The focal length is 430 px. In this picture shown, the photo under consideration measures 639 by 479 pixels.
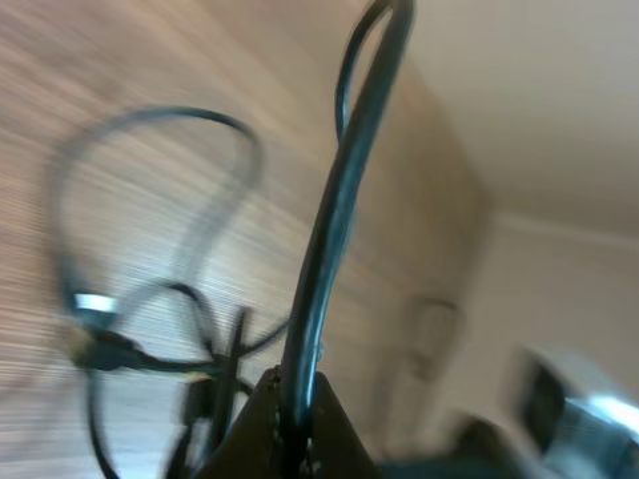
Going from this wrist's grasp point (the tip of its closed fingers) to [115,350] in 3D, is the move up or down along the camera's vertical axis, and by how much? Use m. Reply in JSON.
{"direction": "down", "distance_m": 0.045}

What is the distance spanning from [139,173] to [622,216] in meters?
0.746

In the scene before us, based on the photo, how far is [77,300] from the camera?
0.891ft

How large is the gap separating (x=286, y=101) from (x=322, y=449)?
0.359m

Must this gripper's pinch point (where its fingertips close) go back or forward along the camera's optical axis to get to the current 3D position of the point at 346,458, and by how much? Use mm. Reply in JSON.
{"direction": "back", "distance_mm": 36}

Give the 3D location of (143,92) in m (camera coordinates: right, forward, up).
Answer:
(-0.117, 0.280, 0.098)

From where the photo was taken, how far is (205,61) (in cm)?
31.2

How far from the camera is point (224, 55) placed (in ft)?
1.061

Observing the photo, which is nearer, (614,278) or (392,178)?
(392,178)

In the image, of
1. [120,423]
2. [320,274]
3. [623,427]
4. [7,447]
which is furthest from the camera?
[120,423]

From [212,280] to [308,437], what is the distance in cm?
30.0

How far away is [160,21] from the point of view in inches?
11.00

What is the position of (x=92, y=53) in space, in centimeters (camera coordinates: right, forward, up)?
(-13.6, 25.0, 11.1)

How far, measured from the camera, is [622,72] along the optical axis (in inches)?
16.90

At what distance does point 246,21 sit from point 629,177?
1.826 feet

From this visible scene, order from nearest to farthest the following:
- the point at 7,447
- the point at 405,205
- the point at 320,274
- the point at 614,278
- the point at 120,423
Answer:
the point at 320,274, the point at 7,447, the point at 120,423, the point at 405,205, the point at 614,278

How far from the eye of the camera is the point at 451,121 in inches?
24.59

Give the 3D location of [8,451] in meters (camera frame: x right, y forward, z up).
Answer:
(-0.193, 0.255, -0.132)

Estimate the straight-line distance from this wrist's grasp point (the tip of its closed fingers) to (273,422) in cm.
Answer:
2.7

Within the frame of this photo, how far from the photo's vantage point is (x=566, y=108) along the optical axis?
1.677 feet

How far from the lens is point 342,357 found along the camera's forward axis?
546 millimetres

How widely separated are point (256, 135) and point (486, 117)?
360 mm

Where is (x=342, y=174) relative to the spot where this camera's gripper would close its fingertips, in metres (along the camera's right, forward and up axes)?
(0.010, -0.009, 0.047)

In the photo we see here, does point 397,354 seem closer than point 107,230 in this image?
No

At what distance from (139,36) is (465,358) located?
0.808 m

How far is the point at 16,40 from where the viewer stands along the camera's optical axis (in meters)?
0.220

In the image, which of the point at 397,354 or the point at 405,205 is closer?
the point at 405,205
